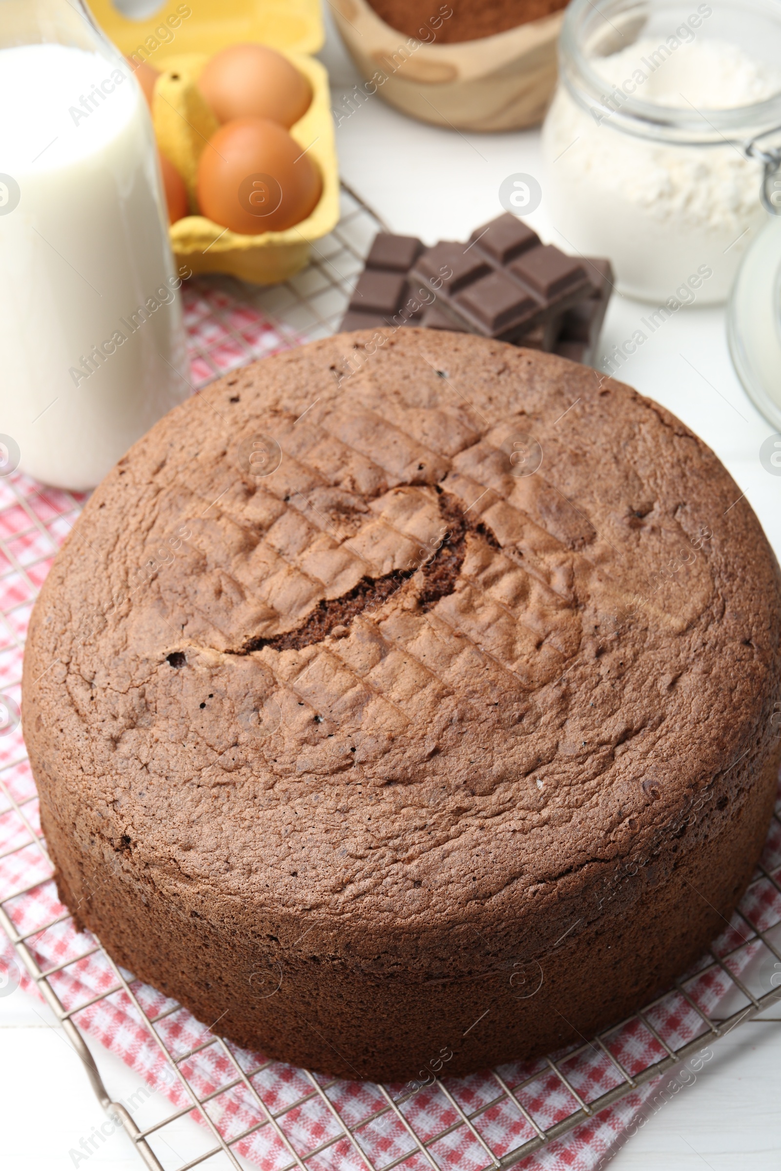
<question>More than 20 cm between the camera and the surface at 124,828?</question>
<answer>yes</answer>
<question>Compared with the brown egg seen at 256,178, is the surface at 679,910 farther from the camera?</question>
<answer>no</answer>
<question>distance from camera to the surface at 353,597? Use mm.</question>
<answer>approx. 496 mm</answer>
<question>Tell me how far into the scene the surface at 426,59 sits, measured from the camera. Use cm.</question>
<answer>approx. 68.0 cm</answer>
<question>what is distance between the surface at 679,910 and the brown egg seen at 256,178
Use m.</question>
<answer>approx. 0.311 m</answer>
